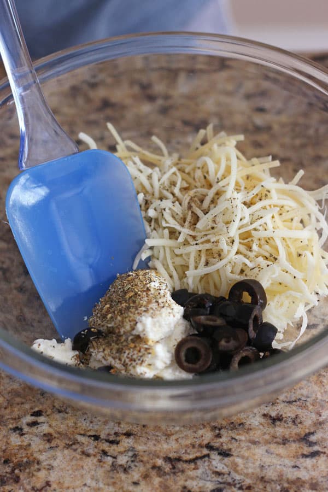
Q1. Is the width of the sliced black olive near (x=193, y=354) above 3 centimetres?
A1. no

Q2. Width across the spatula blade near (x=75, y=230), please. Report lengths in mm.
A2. Best guess: 64 millimetres.

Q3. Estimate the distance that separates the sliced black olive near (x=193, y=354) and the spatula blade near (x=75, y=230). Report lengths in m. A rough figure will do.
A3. Best guess: 0.09 metres.

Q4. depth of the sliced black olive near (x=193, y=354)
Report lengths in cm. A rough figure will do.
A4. Estimated at 31 centimetres.

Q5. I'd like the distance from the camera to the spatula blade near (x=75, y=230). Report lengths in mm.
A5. It's roughly 369 millimetres from the lens.

